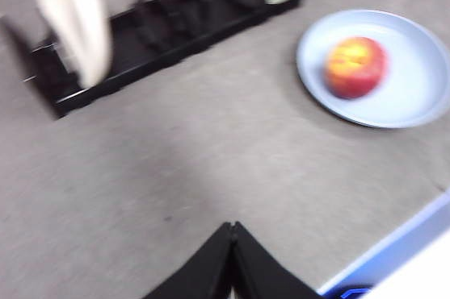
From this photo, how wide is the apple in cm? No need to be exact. approximately 7 cm
